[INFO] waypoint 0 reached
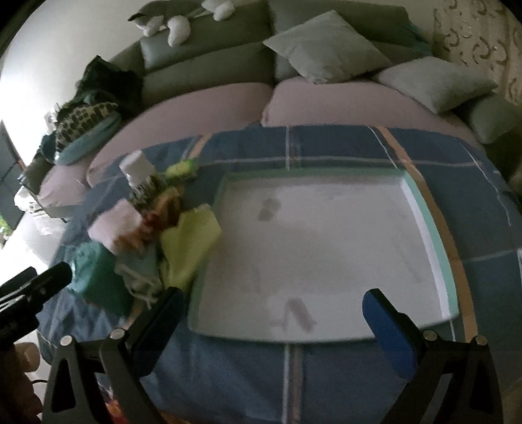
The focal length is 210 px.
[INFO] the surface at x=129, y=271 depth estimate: 220 millimetres
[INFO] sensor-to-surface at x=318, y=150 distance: 386 millimetres
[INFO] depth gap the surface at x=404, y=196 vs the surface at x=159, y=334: 203 millimetres
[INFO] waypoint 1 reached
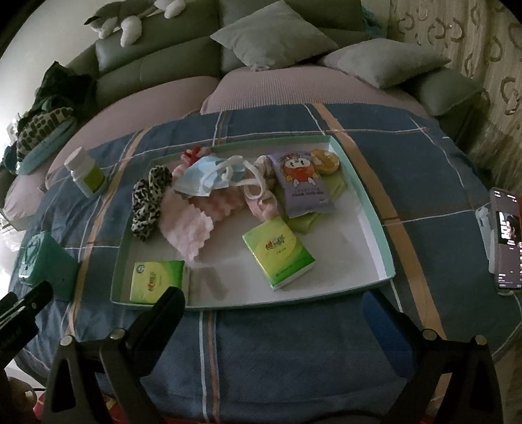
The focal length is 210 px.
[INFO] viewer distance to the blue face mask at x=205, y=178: 206 millimetres
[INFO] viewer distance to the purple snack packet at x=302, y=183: 243 millimetres
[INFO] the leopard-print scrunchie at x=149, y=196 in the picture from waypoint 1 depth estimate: 216 millimetres
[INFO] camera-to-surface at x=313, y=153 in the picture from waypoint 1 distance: 295 millimetres
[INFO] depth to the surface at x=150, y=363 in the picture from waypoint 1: 62 millimetres
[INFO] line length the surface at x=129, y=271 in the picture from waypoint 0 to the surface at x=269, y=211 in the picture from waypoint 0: 207 millimetres
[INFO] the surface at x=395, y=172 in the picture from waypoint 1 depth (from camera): 284 millimetres
